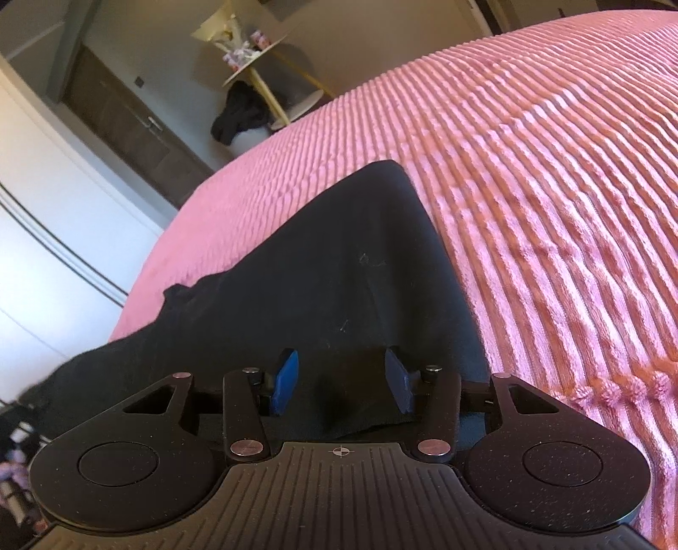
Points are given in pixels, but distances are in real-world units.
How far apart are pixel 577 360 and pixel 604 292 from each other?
42mm

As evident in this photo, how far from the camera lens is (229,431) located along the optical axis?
0.200ft

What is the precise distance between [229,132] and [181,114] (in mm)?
842

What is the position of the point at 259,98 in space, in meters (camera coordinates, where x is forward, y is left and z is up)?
(1.718, 0.553, 1.205)

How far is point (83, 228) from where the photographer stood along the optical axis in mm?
1169

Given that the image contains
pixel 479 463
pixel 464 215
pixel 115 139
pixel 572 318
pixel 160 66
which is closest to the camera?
pixel 479 463

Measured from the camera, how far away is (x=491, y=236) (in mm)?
193

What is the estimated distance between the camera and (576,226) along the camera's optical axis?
0.506 feet

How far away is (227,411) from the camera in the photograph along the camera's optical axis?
0.069 m

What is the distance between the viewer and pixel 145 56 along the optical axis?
1.609 m

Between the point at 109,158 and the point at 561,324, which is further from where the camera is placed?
the point at 109,158

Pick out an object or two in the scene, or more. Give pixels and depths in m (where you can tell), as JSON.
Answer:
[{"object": "small round side table", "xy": [262, 56]}, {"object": "wooden door", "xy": [123, 123], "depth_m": 2.127}, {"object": "white wardrobe", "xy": [51, 212]}, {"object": "pink ribbed bedspread", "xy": [551, 191], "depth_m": 0.177}]

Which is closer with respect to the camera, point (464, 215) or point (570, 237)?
point (570, 237)

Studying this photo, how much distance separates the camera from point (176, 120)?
2.190 m

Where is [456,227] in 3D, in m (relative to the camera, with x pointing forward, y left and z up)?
(0.214, -0.082, 0.041)

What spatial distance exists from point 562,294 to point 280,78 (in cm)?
218.0

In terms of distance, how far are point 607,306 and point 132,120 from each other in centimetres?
327.6

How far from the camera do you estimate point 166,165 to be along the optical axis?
8.447ft
